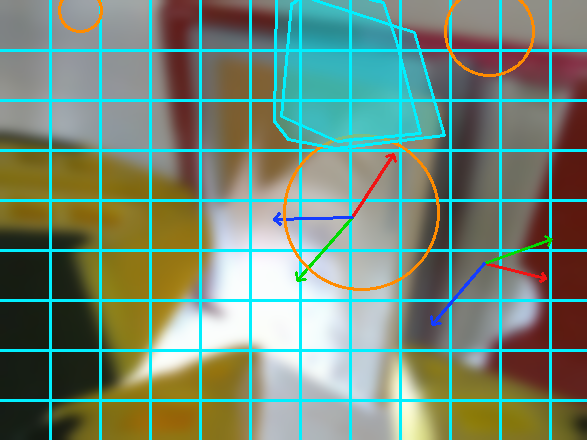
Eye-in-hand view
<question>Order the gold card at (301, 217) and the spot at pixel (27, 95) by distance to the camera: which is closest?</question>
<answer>gold card at (301, 217)</answer>
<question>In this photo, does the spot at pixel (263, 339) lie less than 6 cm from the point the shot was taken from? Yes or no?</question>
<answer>no</answer>
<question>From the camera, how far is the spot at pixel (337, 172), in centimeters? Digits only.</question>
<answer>10.1</answer>
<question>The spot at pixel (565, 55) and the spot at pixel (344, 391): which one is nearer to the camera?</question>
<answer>spot at pixel (565, 55)</answer>
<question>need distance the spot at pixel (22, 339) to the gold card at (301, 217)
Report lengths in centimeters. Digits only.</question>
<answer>6.2</answer>
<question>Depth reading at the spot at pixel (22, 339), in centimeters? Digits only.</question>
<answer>8.9</answer>
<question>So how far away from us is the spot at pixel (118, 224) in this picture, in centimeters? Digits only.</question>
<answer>10.3</answer>
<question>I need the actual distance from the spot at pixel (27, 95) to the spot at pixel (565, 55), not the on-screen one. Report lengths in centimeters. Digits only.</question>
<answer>19.6</answer>
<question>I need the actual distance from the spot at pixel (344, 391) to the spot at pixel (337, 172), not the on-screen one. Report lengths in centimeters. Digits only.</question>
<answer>6.8</answer>
